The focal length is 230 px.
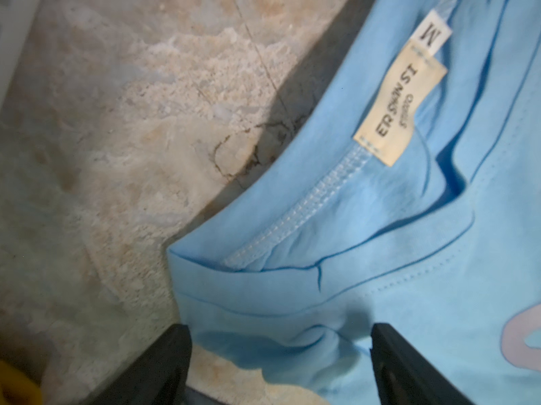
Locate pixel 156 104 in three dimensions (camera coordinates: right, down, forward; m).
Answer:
(-0.042, -0.034, 0.087)

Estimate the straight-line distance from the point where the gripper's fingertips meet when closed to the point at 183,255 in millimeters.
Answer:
51

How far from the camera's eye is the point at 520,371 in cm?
10.7

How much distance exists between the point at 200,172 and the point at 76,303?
78 mm

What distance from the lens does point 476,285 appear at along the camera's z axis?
9.5 cm

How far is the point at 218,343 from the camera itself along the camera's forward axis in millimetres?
105

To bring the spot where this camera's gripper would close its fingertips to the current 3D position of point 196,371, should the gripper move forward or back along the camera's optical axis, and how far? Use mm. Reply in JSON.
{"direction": "forward", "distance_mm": 21}

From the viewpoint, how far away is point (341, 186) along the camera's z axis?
0.279 ft

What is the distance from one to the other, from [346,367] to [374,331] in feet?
0.10

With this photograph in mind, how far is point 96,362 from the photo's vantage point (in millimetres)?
111

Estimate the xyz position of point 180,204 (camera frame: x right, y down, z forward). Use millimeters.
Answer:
(-37, 1, 96)

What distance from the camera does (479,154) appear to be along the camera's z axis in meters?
0.08

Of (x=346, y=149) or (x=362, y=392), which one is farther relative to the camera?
(x=362, y=392)

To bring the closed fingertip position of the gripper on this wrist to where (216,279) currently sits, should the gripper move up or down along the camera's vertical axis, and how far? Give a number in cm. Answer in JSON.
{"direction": "up", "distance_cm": 2.1}

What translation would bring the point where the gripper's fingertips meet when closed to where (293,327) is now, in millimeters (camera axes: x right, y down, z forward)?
(6, 2, 6)

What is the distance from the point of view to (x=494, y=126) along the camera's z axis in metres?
0.08

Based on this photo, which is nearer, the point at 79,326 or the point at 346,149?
the point at 346,149

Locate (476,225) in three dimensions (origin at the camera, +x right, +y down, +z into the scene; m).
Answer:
(0.084, 0.009, 0.088)

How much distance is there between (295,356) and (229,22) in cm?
13.2

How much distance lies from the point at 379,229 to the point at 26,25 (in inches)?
5.48

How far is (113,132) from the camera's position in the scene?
88 mm

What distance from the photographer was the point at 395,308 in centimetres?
9.6

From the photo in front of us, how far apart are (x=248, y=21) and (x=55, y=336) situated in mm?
149

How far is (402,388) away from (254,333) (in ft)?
0.19

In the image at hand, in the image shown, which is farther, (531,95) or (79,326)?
(79,326)
